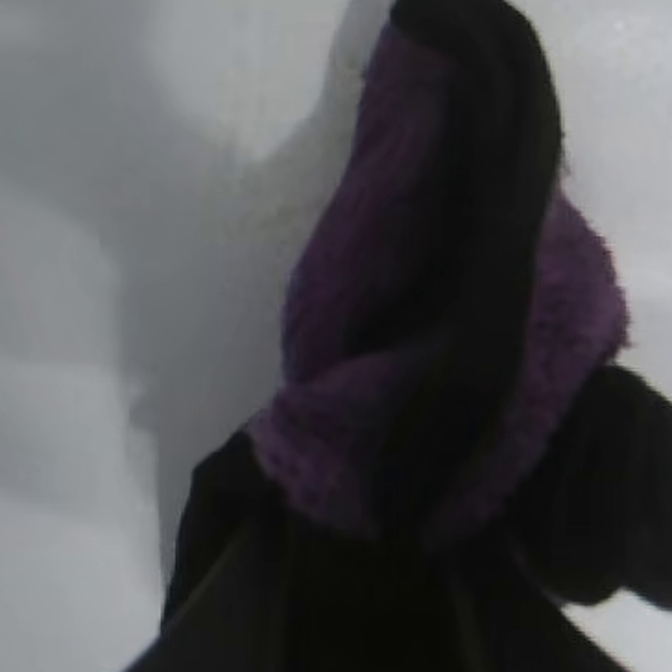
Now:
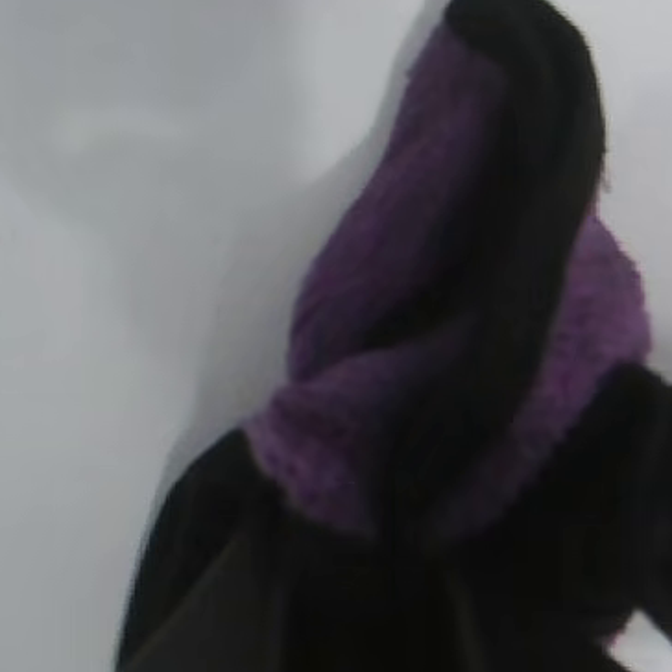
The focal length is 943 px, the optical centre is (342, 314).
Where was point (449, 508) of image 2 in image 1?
on the gripper
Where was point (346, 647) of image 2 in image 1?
moved
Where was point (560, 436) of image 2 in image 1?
moved
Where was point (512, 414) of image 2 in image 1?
moved
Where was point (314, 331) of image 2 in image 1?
moved
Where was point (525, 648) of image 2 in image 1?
on the gripper
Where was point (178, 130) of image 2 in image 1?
out of view
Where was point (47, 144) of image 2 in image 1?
out of view
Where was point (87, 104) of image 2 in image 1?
out of view
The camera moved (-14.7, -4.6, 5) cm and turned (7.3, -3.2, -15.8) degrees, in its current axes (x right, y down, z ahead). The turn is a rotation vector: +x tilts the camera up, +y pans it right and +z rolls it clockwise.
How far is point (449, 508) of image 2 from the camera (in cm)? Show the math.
Same point in image 1: it moves with the camera, so can't triangulate
Depth ≈ 10.7 cm
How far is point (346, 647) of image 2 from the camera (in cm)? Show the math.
Same point in image 1: it moved, so can't triangulate
Depth ≈ 9.6 cm
